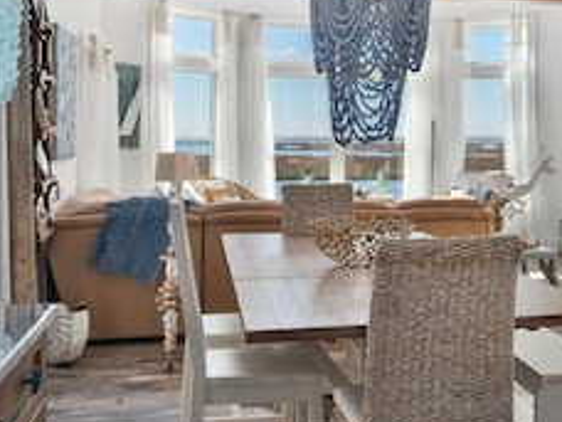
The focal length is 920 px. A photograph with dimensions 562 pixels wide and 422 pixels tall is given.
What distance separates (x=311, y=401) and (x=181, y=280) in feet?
1.99

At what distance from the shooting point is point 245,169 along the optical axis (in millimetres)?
9394

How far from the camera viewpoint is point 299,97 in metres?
9.73

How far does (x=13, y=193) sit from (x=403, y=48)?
2390mm

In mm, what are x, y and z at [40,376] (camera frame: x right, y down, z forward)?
(-483, 335, 2008)

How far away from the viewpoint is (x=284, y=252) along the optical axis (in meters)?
4.05

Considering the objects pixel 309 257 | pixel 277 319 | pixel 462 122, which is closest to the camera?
pixel 277 319

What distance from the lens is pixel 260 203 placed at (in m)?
5.62

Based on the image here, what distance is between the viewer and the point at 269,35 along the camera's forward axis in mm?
9618

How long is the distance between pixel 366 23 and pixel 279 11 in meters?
5.88

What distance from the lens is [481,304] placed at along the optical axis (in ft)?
7.59

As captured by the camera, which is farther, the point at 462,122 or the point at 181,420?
the point at 462,122

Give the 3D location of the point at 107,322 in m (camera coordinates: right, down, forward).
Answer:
(-1.01, 0.65, 5.75)

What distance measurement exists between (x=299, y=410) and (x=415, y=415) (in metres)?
1.32

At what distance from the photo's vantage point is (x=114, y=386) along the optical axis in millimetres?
4827

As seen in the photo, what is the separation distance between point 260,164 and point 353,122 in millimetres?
5648

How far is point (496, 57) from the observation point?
976 centimetres

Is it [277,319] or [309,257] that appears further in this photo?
[309,257]

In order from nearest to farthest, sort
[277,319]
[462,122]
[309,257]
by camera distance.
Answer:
[277,319], [309,257], [462,122]

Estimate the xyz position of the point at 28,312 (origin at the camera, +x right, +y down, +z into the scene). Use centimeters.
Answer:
(-51, 21, 203)

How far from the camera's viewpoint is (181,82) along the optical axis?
9232 mm

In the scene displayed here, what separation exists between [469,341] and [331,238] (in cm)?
126

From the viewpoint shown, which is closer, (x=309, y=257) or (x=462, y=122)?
(x=309, y=257)
